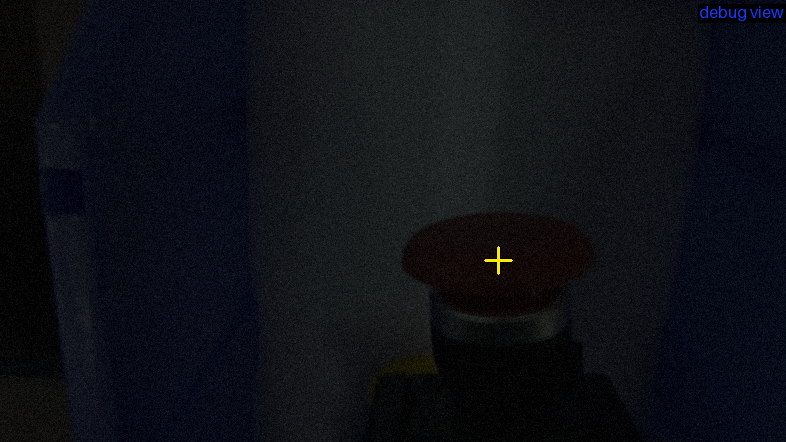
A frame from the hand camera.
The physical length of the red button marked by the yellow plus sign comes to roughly 0.042 m.
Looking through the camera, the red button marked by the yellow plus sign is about 0.134 m away.
